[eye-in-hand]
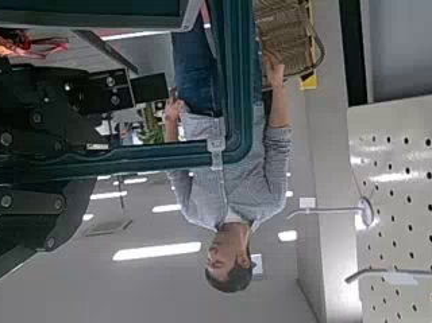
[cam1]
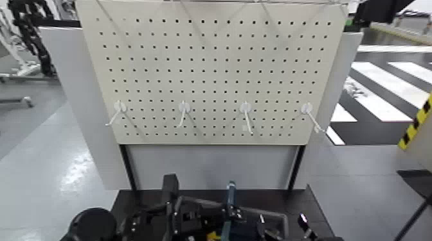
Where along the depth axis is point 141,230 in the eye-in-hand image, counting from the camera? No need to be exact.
Looks like 5.2 meters.

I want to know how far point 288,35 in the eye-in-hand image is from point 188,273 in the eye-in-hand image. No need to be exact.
Somewhere around 3.0 meters.

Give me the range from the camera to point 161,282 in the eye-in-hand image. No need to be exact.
It's 3.6 meters away.

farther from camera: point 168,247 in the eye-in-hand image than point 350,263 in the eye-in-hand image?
yes

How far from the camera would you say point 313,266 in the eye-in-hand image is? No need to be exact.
Depth: 2.4 meters.

